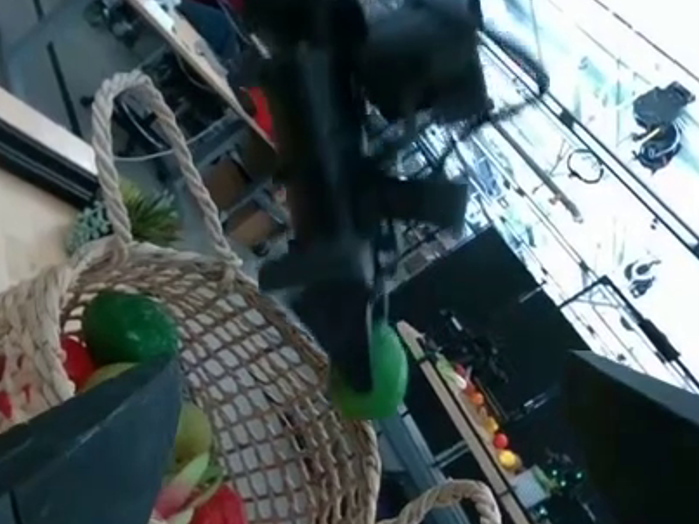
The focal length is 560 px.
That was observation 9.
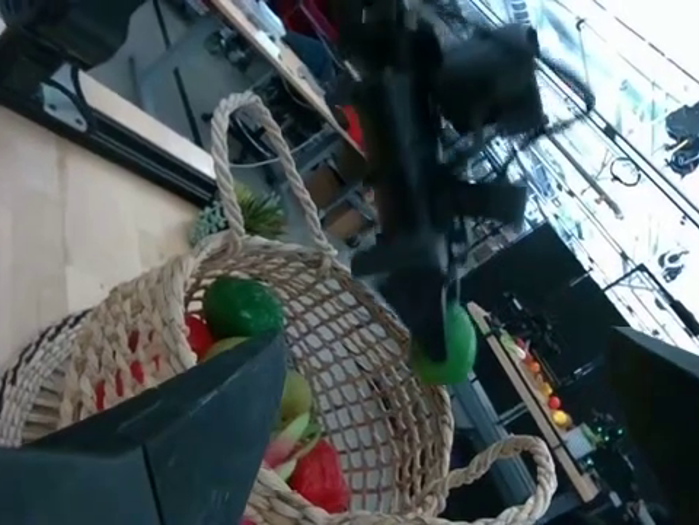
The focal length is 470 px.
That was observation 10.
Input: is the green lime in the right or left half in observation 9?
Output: Left.
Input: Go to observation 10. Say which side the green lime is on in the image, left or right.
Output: Left.
